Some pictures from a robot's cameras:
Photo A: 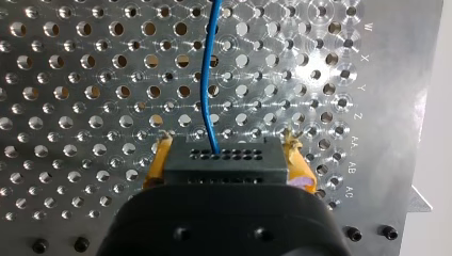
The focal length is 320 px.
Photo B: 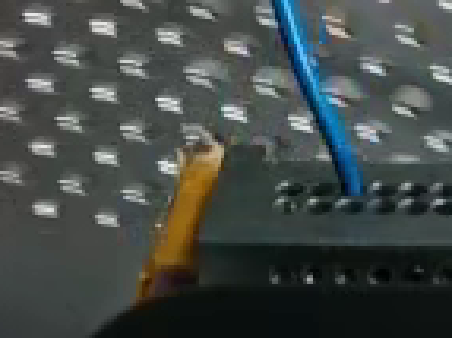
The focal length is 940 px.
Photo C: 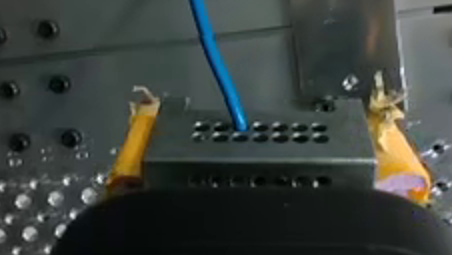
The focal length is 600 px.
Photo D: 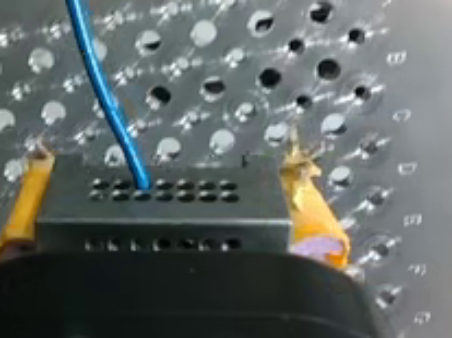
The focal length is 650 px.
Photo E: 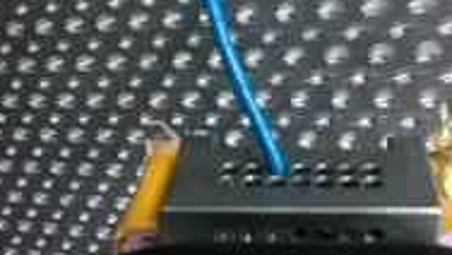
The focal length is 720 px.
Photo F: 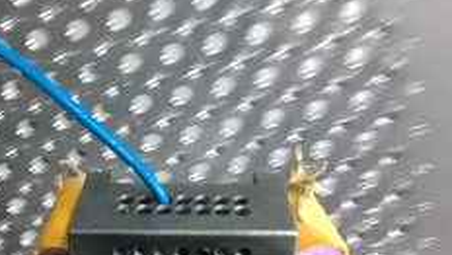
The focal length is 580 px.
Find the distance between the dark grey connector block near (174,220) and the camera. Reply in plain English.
Approximately 11.2 cm.

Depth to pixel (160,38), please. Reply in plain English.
Approximately 26.8 cm.

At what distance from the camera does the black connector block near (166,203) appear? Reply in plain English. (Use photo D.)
Maybe 11.5 cm.

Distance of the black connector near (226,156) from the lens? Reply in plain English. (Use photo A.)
The depth is 11.6 cm.

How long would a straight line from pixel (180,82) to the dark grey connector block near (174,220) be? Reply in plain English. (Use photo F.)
roughly 16.7 cm

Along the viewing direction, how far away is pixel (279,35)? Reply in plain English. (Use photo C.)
Roughly 30.3 cm.

